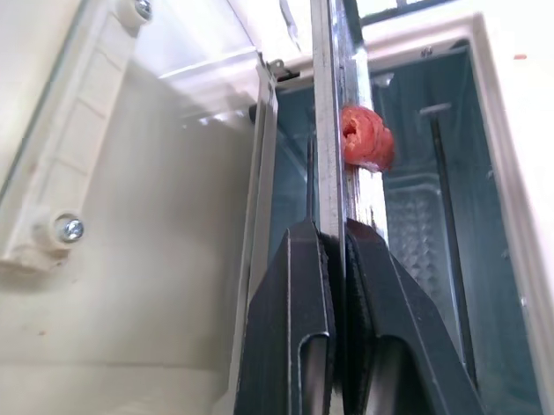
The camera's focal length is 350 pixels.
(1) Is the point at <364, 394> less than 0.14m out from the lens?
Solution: yes
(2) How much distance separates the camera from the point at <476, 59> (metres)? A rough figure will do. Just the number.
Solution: 0.21
